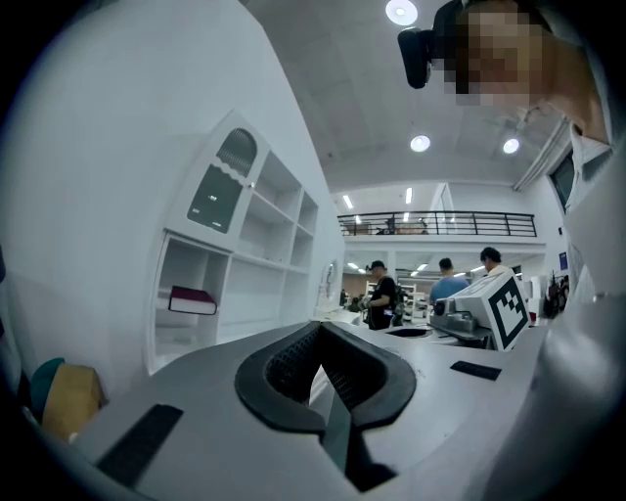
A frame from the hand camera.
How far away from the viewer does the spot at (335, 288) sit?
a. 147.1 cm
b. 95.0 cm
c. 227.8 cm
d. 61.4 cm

c

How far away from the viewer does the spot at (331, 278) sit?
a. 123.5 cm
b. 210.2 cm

b

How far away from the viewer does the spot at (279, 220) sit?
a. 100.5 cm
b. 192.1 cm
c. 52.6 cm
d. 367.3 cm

a

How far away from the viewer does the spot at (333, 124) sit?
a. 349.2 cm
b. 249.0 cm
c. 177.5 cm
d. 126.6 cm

b

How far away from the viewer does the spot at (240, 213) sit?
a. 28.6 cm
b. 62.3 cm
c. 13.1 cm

b

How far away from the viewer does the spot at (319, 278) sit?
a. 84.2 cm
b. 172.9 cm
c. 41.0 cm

b

